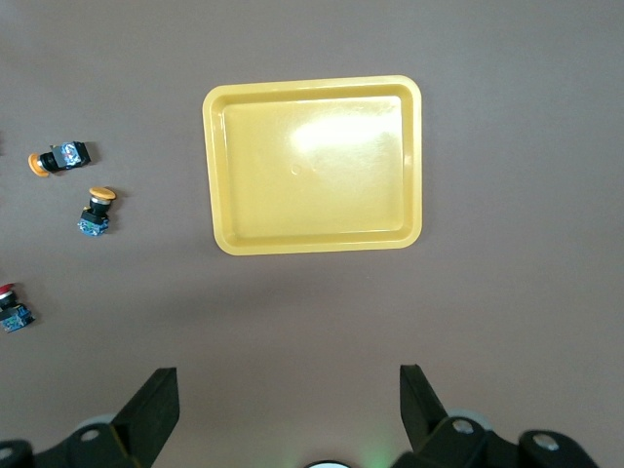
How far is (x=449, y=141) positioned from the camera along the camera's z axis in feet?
1.960

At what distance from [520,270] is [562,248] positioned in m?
0.076

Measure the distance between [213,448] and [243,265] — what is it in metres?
0.366

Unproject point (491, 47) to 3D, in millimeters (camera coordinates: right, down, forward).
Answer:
(271, -288, 571)

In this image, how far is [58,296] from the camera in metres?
0.666

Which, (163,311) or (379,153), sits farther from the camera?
(163,311)

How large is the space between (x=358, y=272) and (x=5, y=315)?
2.003 ft

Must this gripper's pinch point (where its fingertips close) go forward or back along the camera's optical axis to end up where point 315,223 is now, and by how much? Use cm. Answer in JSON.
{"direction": "forward", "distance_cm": 46.3}

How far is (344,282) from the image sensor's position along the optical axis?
0.644m

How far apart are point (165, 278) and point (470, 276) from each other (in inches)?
20.57

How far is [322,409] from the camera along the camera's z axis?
0.687m

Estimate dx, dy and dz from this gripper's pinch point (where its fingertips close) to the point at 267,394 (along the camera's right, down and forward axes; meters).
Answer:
(-0.074, 0.230, 0.521)

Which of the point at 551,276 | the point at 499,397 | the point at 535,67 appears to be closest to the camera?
the point at 535,67

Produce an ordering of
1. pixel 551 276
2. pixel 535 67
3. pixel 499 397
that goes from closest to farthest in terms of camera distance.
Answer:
1. pixel 535 67
2. pixel 551 276
3. pixel 499 397

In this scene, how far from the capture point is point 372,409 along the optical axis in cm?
68.3

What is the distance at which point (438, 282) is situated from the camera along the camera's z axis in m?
0.638

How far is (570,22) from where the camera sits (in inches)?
22.11

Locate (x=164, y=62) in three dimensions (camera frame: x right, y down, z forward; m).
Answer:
(-0.237, -0.273, 0.591)

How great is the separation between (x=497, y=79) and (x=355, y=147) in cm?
24.2

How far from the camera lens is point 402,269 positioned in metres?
0.636

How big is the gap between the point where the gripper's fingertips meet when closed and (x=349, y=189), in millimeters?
476

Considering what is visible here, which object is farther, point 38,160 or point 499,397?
point 499,397

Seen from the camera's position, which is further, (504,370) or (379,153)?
(504,370)

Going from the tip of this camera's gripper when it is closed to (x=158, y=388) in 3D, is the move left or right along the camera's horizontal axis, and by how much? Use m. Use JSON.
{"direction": "left", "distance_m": 0.044}

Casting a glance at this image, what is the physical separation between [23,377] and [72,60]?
574mm

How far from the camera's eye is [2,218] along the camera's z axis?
0.645 m

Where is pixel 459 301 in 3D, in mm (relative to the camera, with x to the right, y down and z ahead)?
(248, 113, 643)
